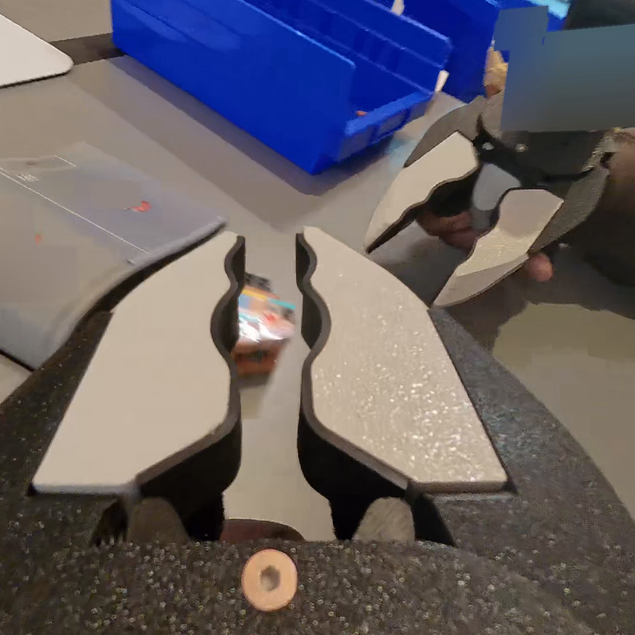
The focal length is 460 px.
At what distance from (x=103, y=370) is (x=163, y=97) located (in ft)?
1.306

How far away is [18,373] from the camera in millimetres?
185

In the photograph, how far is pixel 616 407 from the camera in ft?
1.092

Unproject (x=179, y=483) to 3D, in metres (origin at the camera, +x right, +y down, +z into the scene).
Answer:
(-0.021, 0.024, 0.069)

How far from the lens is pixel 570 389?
329mm

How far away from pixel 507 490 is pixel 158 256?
20.5cm

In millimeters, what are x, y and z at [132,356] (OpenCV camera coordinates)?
(-35, 7, 82)

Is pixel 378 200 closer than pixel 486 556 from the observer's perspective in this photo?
No

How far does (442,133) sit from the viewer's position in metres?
0.280

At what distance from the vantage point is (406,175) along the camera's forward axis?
273 mm

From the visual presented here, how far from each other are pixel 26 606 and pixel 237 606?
0.87 inches

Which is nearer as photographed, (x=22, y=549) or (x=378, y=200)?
(x=22, y=549)

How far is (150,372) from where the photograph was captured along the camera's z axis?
0.262ft

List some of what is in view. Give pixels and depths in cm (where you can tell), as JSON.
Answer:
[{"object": "model", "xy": [262, 325], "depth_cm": 22.4}, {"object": "open instruction booklet", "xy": [25, 243]}]

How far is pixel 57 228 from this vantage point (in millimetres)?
214

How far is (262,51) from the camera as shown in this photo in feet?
1.118

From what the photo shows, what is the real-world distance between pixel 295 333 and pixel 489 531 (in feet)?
0.703
